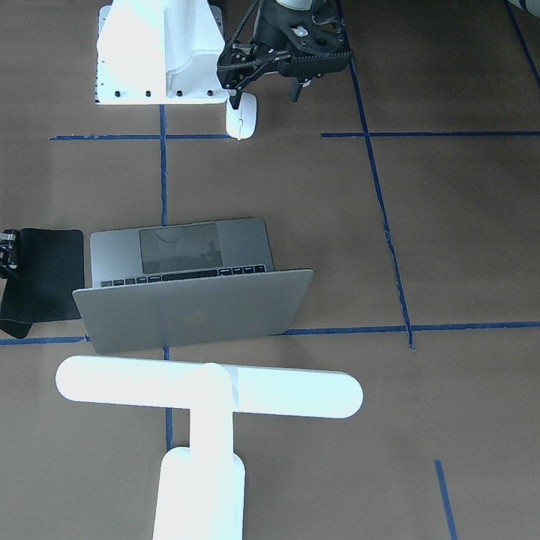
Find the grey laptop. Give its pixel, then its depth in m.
(210, 283), 0.655 m
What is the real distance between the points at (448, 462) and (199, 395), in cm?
51.7
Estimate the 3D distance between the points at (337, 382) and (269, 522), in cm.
36.7
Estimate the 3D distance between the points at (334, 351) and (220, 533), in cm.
47.8
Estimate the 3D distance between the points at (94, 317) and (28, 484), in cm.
26.6
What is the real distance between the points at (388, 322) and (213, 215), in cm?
35.1
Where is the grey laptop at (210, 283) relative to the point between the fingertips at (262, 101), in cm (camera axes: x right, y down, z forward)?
-7.8, 26.3, -9.6
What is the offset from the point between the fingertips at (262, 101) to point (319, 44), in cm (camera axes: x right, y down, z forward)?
4.2, -0.5, -17.5
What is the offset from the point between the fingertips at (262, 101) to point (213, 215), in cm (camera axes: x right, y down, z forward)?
-6.8, 14.5, 17.8
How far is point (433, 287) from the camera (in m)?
0.89
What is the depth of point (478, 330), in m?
0.86
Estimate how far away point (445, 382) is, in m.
0.82
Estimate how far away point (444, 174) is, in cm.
99.3
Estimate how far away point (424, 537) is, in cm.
72.5
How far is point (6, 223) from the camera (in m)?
0.91
